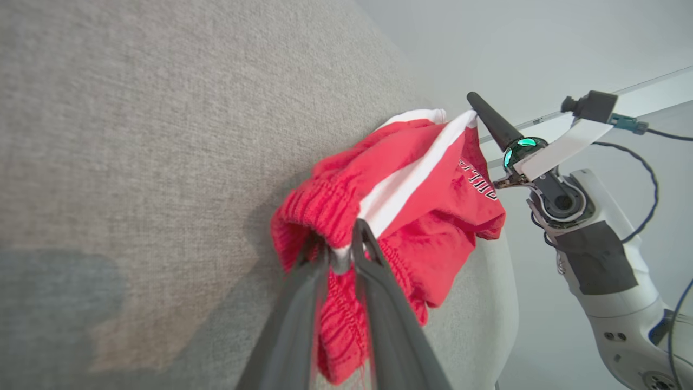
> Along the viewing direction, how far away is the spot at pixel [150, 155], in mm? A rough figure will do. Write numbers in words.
Eighty-one millimetres.
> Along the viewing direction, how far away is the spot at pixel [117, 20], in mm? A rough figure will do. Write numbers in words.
Eighty-one millimetres.
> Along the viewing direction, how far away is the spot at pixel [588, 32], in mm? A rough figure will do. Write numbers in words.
Five hundred sixty millimetres.
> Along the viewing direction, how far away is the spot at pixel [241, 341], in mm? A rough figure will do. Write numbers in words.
Ninety-two millimetres.
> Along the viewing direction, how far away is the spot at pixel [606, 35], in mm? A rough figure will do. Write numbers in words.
Five hundred sixty-five millimetres.
